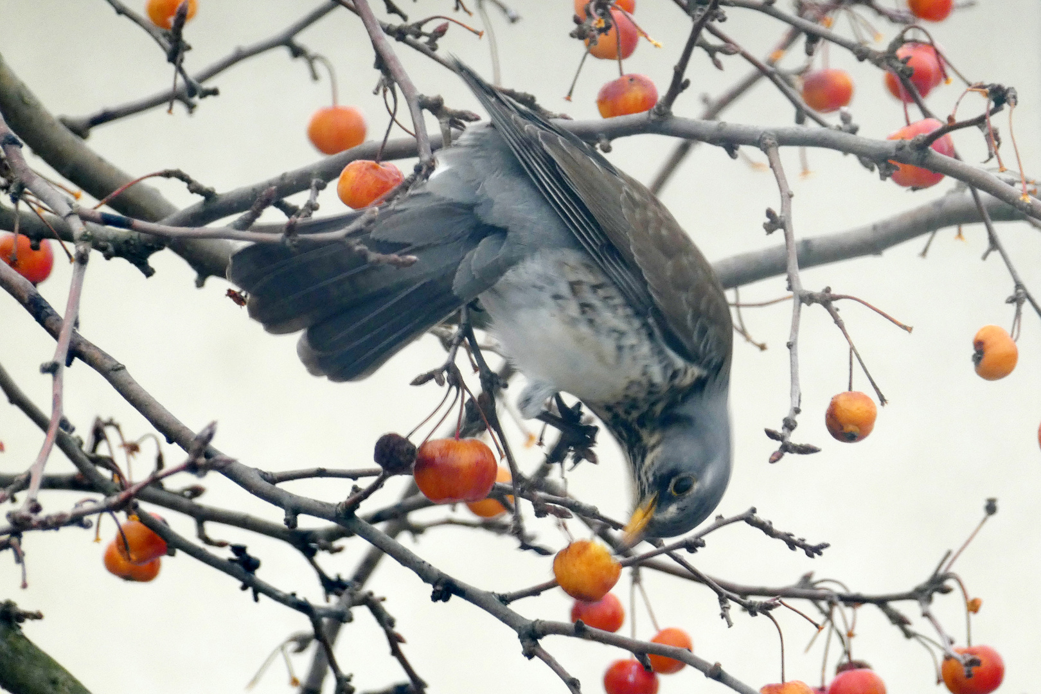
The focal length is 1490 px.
the bare twig located at (795, 304) real-world length:
105 mm
the orange crabapple located at (454, 470) est. width:
28 mm
camera-to-bare twig located at (795, 304) distance:
494 mm
the orange crabapple located at (454, 470)–the bare twig located at (795, 304) distance:
126 mm
